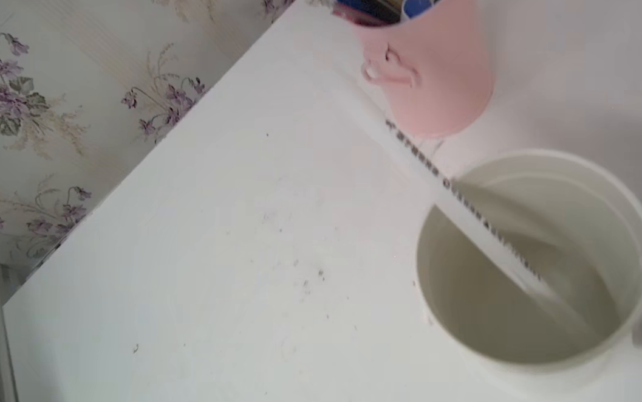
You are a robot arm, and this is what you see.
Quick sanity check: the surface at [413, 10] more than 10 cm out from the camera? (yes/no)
yes
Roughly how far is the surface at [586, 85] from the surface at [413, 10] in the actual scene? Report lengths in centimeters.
15.7 cm
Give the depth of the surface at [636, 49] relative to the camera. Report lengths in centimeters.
29.1 cm
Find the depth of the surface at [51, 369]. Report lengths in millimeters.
443 mm
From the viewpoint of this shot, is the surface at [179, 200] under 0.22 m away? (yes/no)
no
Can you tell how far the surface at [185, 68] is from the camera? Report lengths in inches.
23.1 in
